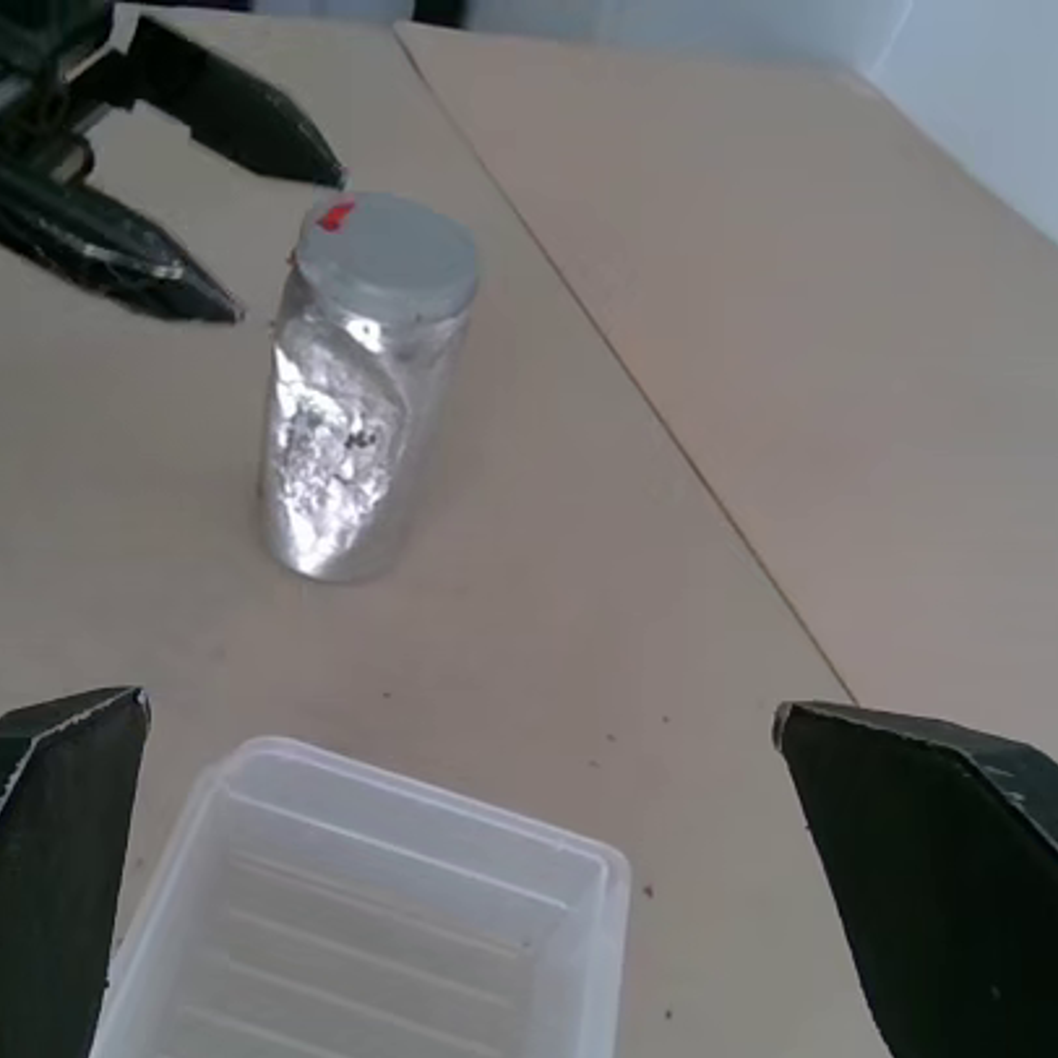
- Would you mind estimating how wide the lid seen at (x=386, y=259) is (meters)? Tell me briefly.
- The true width of the lid seen at (x=386, y=259) is 0.048 m.
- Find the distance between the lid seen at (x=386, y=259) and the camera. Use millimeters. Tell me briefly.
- The camera sees the lid seen at (x=386, y=259) at a depth of 270 mm.
